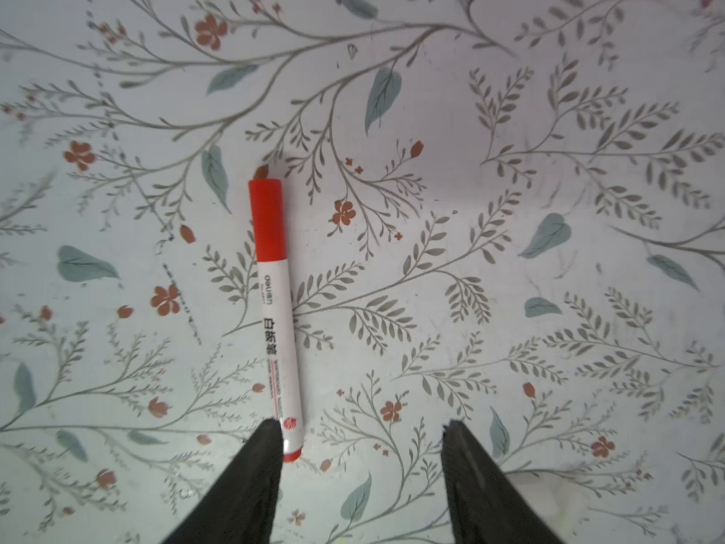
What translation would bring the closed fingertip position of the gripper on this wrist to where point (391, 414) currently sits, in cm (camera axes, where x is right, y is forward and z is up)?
(1.8, 9.0, -3.2)

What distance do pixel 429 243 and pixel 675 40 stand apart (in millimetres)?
167

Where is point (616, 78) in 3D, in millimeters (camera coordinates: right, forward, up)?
(138, 162, 99)

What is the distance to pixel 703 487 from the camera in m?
0.20

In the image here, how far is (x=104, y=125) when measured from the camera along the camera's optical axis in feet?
0.51

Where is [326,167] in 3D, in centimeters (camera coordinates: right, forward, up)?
(-1.9, 16.2, 5.3)

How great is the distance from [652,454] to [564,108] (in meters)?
0.21

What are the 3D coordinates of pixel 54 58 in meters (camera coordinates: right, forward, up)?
(-0.153, 0.149, 0.099)

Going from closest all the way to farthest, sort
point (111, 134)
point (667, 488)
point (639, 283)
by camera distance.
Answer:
point (111, 134)
point (639, 283)
point (667, 488)

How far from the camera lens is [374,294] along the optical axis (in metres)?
0.17

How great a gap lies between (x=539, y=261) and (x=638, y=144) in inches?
3.19

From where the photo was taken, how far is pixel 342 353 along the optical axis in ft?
0.58

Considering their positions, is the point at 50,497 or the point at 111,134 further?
the point at 50,497

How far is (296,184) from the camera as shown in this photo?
16.3 centimetres

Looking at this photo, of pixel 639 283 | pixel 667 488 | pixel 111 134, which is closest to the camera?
pixel 111 134

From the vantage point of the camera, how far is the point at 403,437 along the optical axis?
7.39 inches

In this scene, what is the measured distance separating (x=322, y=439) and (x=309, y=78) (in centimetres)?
19.1

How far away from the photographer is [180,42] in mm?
150

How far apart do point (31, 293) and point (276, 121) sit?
159mm

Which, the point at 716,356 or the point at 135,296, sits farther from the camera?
the point at 716,356

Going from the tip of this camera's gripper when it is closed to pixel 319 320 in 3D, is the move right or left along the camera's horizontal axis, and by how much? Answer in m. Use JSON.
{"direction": "left", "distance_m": 0.024}

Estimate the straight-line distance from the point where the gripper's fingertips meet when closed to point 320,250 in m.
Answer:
0.10

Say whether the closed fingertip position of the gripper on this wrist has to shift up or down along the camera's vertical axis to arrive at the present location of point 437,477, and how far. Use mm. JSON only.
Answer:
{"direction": "down", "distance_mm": 72}

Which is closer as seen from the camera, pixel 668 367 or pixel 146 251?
pixel 146 251

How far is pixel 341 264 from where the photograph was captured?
6.71 inches

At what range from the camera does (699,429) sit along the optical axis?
0.644 feet

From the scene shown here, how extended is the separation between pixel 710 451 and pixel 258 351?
295mm
